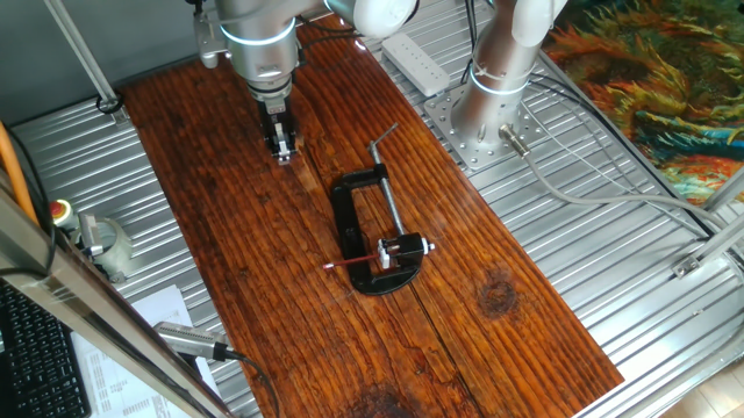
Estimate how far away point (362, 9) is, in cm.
64.8
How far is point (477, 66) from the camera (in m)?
1.095
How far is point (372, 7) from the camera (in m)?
0.642
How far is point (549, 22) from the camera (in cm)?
97.5
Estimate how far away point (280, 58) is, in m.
0.741
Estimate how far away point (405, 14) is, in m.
0.683
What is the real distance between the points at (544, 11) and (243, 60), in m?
0.533
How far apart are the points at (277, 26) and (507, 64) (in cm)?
52.0
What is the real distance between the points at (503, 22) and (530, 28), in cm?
4.9
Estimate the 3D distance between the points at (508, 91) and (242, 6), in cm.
63.1
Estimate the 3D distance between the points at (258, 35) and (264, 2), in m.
0.049
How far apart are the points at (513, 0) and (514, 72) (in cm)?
17.3
